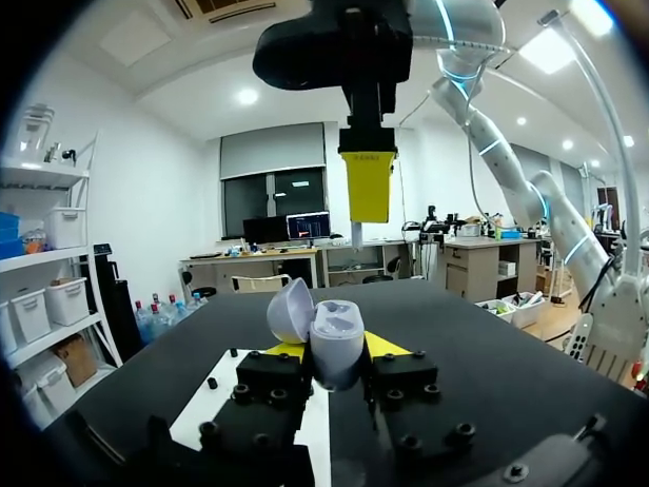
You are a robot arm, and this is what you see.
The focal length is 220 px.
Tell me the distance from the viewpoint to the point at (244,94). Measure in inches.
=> 75.7
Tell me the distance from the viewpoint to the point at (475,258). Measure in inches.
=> 56.8
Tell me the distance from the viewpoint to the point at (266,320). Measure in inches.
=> 17.2
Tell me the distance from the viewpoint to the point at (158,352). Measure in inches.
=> 10.8
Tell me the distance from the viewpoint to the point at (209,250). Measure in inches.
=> 117.2
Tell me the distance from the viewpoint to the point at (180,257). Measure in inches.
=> 92.1
